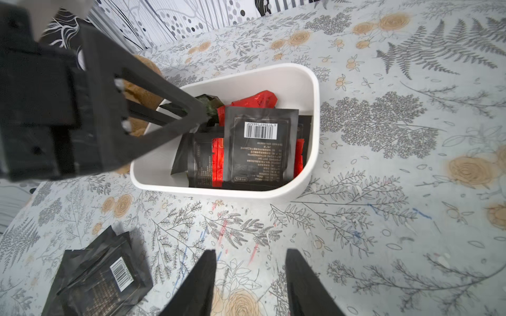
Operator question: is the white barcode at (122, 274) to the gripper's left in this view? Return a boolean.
True
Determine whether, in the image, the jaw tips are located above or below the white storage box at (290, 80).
Below.
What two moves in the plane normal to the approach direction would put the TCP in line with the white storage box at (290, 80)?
4.9 cm right, 6.9 cm up.
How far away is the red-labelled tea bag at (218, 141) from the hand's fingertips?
13.2 cm.
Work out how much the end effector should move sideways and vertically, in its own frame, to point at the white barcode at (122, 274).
16.6 cm left, 13.7 cm down.
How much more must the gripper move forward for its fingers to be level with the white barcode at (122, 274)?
7.6 cm.
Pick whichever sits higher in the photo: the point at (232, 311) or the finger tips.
The finger tips.
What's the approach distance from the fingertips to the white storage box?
18.3 cm.
